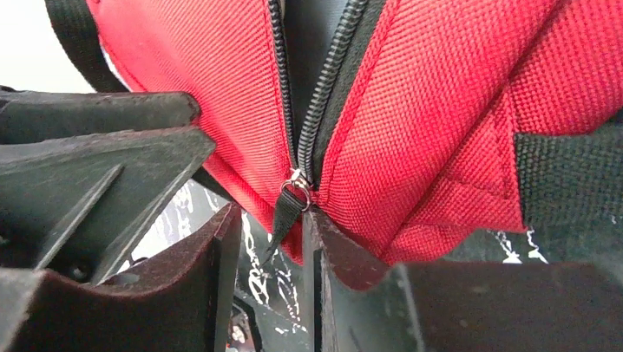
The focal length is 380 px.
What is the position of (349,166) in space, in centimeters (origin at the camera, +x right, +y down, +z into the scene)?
(1.1, -0.3, 11.7)

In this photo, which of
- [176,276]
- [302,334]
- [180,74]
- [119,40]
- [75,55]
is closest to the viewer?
[176,276]

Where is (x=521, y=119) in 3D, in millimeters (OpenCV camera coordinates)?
(50, -14, 92)

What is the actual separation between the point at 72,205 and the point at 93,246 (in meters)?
0.022

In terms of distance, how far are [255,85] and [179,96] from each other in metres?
0.063

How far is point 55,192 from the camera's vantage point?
13.0 centimetres

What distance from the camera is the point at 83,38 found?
8.59 inches

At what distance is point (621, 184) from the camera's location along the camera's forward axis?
9.3 centimetres

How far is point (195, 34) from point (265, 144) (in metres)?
0.048

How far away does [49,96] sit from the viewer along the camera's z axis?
0.158 m

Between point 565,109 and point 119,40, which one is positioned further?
point 119,40

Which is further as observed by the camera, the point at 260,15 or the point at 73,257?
the point at 73,257

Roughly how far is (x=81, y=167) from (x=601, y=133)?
0.514ft

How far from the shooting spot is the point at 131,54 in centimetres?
19.5

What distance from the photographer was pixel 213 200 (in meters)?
0.343

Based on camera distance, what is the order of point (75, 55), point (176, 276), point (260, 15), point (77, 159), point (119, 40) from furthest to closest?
point (75, 55) → point (119, 40) → point (77, 159) → point (260, 15) → point (176, 276)

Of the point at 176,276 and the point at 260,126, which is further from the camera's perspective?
the point at 260,126

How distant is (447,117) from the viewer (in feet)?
0.305

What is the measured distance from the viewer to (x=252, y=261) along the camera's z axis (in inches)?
12.84

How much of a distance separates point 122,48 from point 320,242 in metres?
0.172

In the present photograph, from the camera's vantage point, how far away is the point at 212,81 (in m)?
0.143

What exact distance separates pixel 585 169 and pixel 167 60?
15.8 centimetres

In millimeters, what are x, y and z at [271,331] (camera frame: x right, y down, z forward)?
(-38, 145, 351)
